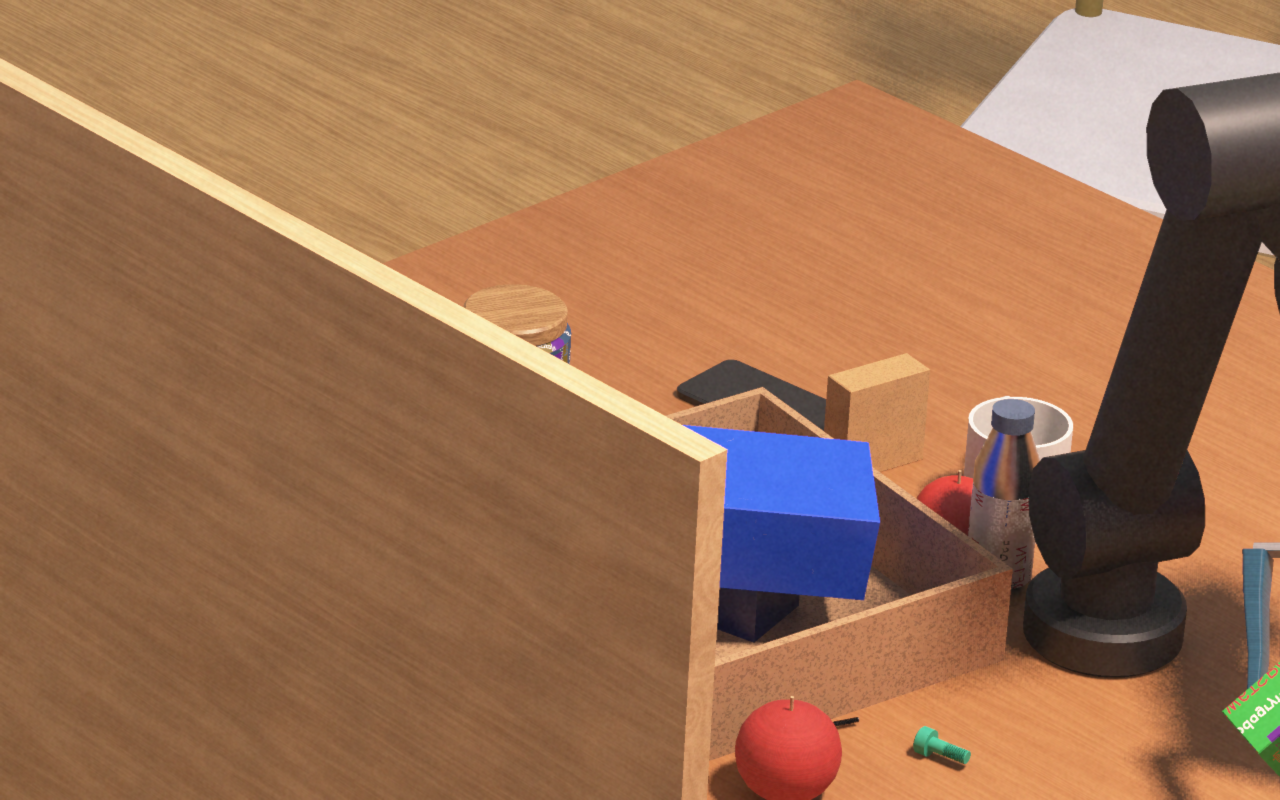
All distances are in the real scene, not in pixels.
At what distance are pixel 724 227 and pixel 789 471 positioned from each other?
63.3 centimetres

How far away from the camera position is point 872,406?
340.3 cm

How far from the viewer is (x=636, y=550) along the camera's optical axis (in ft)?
8.054

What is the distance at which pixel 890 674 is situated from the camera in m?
3.152

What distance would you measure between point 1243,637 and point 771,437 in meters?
0.367

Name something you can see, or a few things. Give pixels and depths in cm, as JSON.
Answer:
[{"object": "box", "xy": [881, 409], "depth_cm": 341.0}]

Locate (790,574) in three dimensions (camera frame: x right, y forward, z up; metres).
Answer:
(0.104, 3.169, -0.121)

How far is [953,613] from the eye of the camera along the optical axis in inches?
124.49

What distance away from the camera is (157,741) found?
286.7 centimetres

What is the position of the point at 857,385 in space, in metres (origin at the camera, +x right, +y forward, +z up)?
(0.161, 3.392, 0.011)

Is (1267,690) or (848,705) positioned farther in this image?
(848,705)

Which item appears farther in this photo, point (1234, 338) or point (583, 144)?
point (583, 144)

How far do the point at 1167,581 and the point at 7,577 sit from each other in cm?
83.9

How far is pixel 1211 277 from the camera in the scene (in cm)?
298.8

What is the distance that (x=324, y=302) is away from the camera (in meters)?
2.591

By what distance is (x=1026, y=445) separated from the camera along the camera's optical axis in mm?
3225

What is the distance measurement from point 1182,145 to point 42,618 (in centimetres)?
78.7

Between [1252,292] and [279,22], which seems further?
[279,22]
